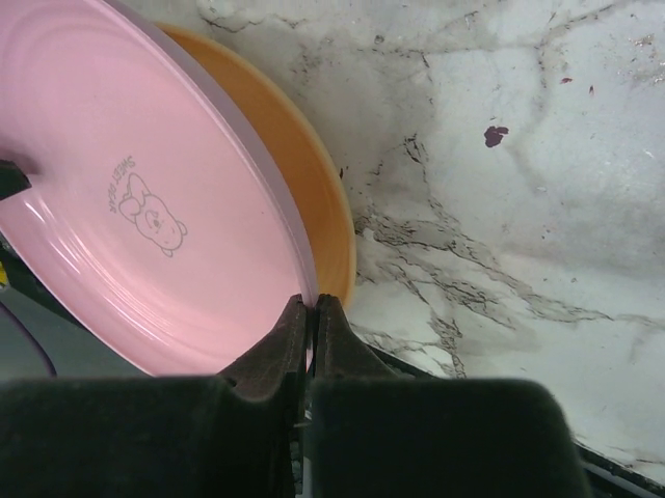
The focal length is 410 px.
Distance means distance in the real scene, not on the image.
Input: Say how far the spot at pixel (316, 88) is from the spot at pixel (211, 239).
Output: Best guess: 0.082 m.
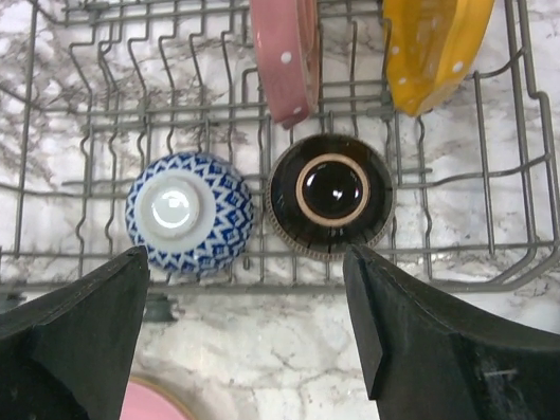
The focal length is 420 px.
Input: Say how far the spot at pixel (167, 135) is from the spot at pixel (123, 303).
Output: Best guess: 0.292 m.
